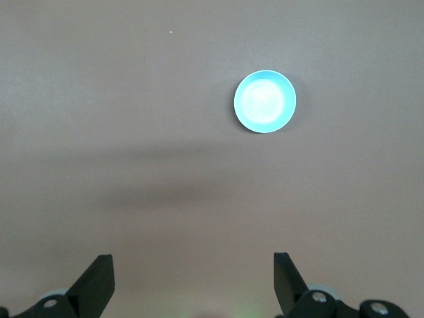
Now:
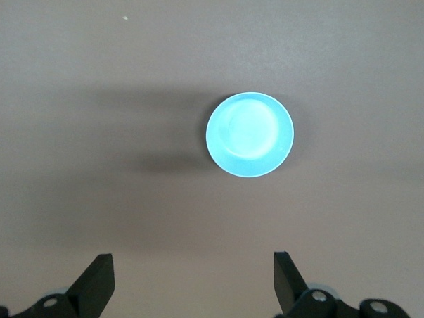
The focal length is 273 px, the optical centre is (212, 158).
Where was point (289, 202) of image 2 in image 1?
[298, 155]
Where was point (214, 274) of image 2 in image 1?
[246, 222]
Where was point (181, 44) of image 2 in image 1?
[210, 45]
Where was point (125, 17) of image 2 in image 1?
[171, 32]
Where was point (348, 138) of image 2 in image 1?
[336, 102]
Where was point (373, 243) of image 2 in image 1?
[367, 183]
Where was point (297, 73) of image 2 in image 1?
[293, 58]
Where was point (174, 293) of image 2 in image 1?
[214, 243]
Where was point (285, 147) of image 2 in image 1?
[290, 110]
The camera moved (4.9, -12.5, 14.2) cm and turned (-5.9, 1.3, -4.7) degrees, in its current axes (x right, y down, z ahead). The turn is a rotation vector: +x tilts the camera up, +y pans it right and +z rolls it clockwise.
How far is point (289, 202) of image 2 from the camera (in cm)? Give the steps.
Match in image 1: (298, 155)
Lens distortion: small
Without the rotation = (298, 155) rotated by (5.9, -1.3, 4.7) degrees = (293, 134)
Parallax in y = 134 − 202 = -68 px
Pixels from centre = 134 − 158 = -24 px
Depth = (focal length × move down − pixels from centre × move ahead) / parallax = (273 × (-12.5) − (-24) × 14.2) / (-68) = (-3412.5 − (-340.8)) / (-68) = -3071.7 / (-68) = 45.2 cm
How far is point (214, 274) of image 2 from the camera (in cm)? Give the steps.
Match in image 1: (246, 222)
Lens distortion: small
Without the rotation = (246, 222) rotated by (5.9, -1.3, 4.7) degrees = (235, 195)
Parallax in y = 195 − 274 = -79 px
Pixels from centre = 195 − 158 = 37 px
Depth = (focal length × move down − pixels from centre × move ahead) / parallax = (273 × (-12.5) − 37 × 14.2) / (-79) = (-3412.5 − 525.4) / (-79) = -3937.9 / (-79) = 49.8 cm
